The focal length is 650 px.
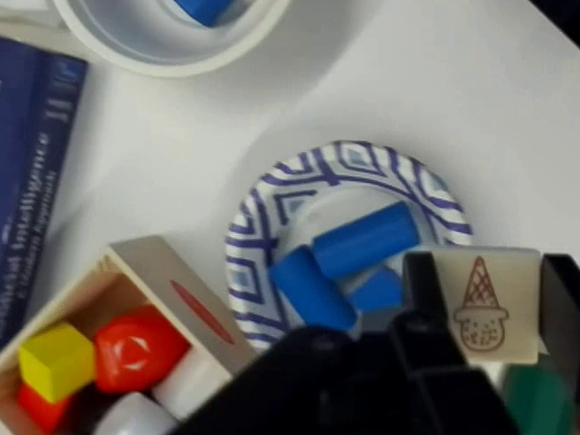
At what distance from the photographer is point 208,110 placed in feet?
1.44

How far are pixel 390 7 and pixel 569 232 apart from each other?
0.18 metres

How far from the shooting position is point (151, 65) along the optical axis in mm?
391

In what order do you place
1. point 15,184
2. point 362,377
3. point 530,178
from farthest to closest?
point 15,184 → point 530,178 → point 362,377

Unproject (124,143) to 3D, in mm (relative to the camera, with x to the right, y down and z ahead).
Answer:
(-110, -50, 455)

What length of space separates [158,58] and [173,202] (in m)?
0.10

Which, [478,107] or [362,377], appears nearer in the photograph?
[362,377]

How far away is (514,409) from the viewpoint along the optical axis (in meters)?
0.37

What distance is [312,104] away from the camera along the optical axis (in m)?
0.42

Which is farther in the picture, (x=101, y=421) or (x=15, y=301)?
(x=15, y=301)

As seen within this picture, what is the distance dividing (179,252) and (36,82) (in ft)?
0.45

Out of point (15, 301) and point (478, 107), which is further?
point (15, 301)

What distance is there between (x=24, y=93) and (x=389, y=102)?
22.5 centimetres

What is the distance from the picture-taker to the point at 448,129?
15.69 inches

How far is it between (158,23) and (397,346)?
0.36 meters

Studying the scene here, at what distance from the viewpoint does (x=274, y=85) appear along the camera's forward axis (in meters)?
0.43

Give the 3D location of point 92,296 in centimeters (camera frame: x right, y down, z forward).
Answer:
(-12.4, 5.0, 43.0)

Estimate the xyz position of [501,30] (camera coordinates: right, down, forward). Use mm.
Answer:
(130, -115, 386)

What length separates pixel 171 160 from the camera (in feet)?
1.47

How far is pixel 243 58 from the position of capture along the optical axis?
0.43 m

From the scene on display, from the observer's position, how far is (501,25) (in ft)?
1.27

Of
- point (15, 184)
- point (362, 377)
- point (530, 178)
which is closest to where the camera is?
point (362, 377)

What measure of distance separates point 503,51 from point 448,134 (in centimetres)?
6.0
